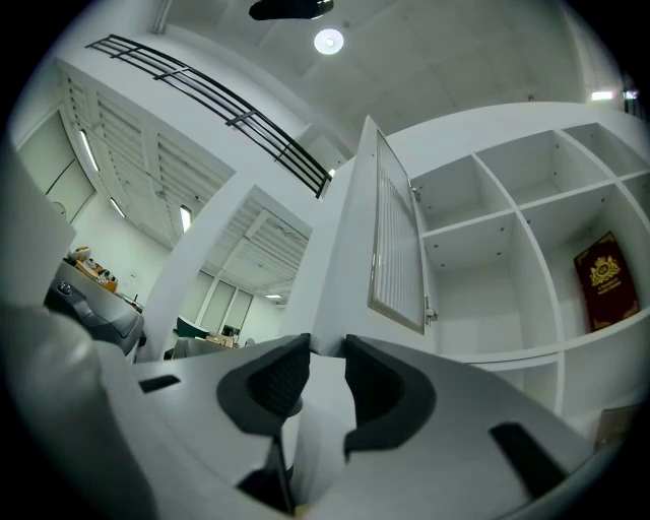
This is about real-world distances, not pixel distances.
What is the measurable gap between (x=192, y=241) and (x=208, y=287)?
18.337 feet

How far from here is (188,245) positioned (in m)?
0.877

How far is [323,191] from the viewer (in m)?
2.299

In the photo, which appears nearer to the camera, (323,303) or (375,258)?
(323,303)

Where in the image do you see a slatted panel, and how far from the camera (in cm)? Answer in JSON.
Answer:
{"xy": [396, 244], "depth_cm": 21.8}

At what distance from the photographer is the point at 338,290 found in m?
0.124

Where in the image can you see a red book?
(606,279)

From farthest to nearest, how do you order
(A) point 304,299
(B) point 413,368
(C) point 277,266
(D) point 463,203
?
(C) point 277,266 > (A) point 304,299 > (D) point 463,203 > (B) point 413,368

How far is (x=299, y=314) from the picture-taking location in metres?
1.173

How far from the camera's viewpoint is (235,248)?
9.336ft

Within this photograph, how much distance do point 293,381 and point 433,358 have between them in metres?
0.078

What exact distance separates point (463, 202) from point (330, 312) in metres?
0.813

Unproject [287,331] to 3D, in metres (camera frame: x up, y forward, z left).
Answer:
(-0.576, 1.134, 0.314)

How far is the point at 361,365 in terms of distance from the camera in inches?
3.13

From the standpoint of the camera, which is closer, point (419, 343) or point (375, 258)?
point (375, 258)

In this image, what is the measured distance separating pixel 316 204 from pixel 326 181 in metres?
0.860

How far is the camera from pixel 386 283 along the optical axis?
0.537 feet

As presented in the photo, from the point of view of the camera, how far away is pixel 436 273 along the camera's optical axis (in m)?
0.514

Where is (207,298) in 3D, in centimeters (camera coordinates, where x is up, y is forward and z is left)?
(-149.3, 492.2, 458.4)
